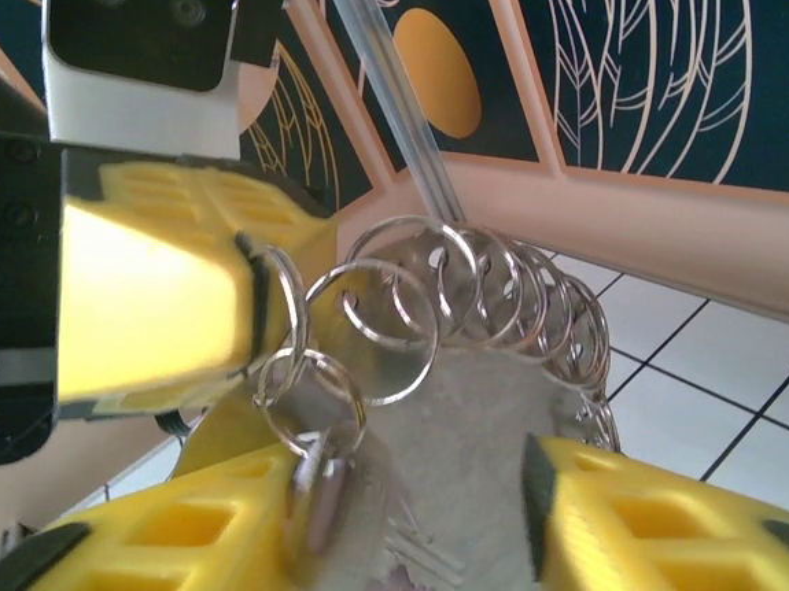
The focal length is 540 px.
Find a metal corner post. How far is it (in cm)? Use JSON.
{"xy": [360, 11], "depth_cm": 72.9}
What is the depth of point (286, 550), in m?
0.073
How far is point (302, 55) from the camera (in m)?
0.726
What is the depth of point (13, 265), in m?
0.128
